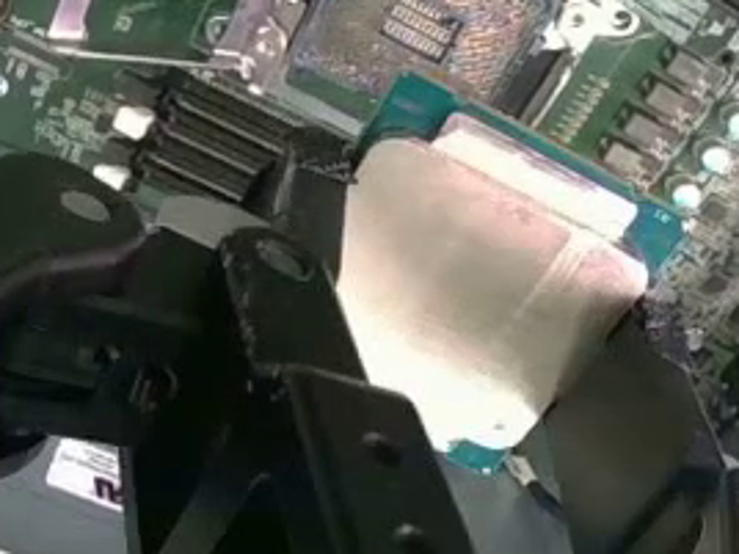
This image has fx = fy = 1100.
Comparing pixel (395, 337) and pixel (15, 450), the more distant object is pixel (395, 337).
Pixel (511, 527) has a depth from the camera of 0.313 m.
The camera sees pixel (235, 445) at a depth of 0.094 m.
